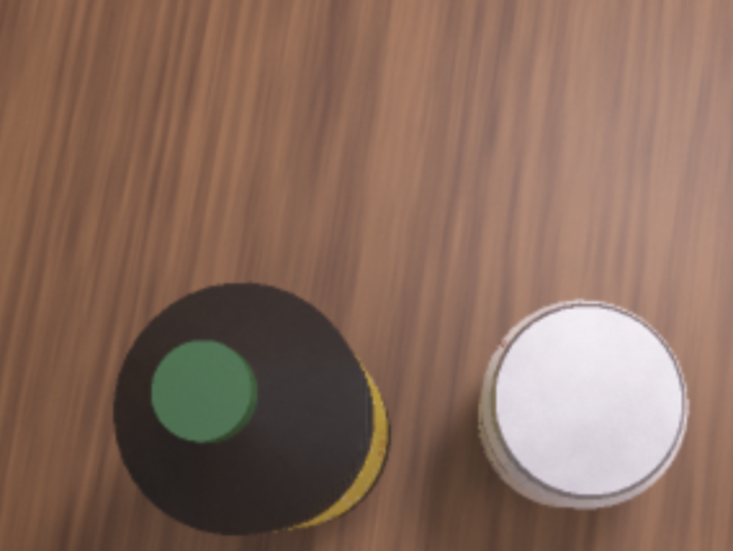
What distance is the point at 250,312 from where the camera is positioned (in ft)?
1.696

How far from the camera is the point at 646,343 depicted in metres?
0.628

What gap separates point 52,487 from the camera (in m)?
0.771

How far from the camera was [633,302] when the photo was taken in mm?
767

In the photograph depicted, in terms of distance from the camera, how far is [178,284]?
2.566ft
